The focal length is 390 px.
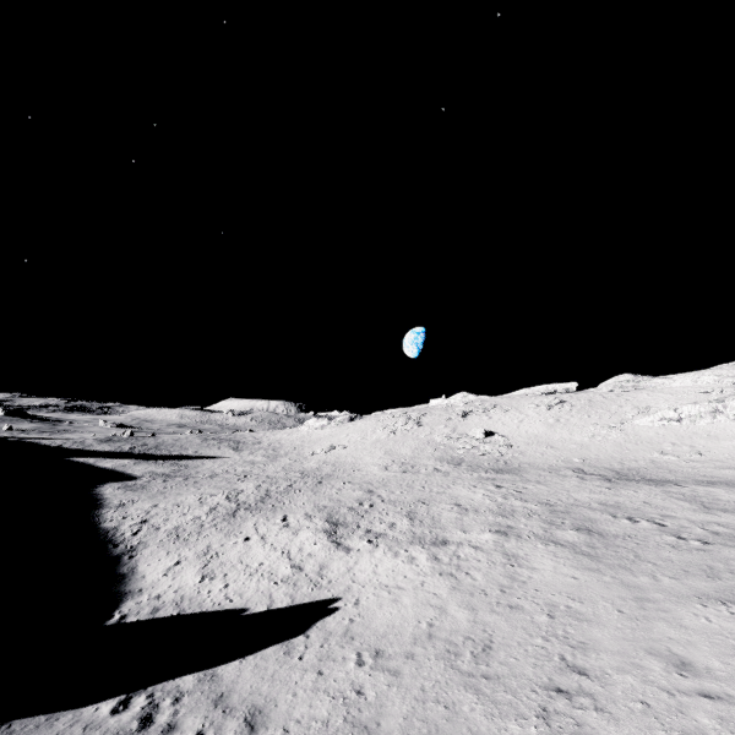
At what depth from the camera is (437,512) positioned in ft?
81.6

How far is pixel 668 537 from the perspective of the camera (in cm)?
1653

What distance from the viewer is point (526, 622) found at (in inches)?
451

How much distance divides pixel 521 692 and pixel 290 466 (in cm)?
4338

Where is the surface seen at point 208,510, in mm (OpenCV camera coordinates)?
(-11862, 10865, 29374)

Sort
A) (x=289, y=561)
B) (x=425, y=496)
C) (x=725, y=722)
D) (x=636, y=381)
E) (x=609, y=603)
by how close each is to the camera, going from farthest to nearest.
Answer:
(x=636, y=381), (x=425, y=496), (x=289, y=561), (x=609, y=603), (x=725, y=722)

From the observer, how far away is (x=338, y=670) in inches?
402

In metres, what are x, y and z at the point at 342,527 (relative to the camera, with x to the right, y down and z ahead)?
(-1.55, 10.08, 24.17)

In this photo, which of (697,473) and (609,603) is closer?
(609,603)

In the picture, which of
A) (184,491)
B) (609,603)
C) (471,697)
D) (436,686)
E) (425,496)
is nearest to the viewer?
(471,697)

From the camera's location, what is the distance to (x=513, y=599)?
42.9 ft

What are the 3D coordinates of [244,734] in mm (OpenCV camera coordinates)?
(-2607, 7828, 8182)

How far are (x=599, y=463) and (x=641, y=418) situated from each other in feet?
42.9

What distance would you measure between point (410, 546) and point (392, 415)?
162 feet

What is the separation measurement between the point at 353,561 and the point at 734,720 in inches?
580

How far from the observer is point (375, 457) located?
1933 inches

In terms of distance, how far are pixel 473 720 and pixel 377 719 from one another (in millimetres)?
1972

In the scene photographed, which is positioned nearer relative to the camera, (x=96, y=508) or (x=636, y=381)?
(x=96, y=508)

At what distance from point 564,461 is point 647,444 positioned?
9155 millimetres

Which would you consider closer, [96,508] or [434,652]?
[434,652]

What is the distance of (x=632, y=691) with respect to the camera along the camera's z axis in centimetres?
774

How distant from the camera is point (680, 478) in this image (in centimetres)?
2929

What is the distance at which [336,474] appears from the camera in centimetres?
4038
